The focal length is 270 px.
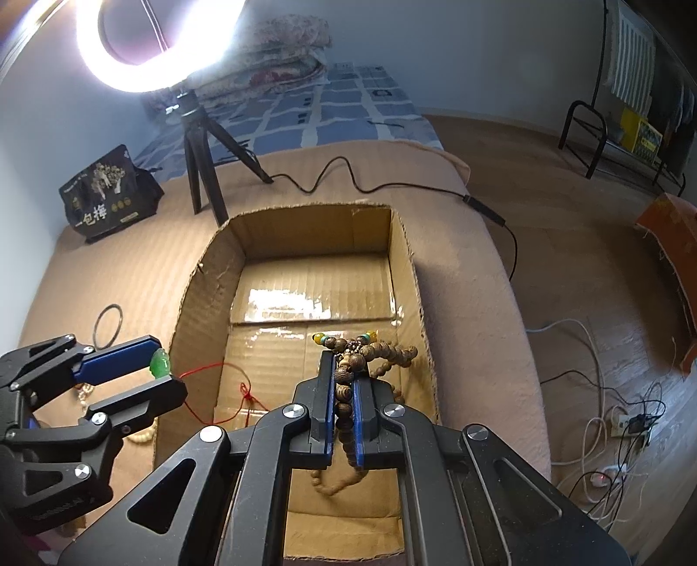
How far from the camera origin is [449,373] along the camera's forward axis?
20.4cm

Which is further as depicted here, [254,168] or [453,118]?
[453,118]

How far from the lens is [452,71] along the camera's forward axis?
1010 mm

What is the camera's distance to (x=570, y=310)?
0.537 metres

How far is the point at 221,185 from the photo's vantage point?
39.9cm

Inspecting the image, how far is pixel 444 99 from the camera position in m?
1.178

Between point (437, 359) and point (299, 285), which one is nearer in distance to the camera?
point (437, 359)

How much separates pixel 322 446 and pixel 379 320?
163 millimetres

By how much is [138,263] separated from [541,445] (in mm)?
541

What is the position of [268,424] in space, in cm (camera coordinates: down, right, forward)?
(4.0, -2.2, 7.1)

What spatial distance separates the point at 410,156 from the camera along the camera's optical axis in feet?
1.286

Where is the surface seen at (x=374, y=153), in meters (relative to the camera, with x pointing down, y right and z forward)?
(-0.223, 0.051, 0.399)

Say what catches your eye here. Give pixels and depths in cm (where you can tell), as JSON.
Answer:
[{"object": "pendant", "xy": [159, 365], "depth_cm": 11.7}, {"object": "black bag", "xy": [109, 191]}, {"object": "brown wooden bead necklace", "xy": [384, 353]}]

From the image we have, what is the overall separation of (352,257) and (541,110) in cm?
185.8

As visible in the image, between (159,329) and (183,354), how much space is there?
0.113 m

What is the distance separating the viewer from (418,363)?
0.159m

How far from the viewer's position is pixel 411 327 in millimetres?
181

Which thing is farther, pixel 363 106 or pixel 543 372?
pixel 363 106
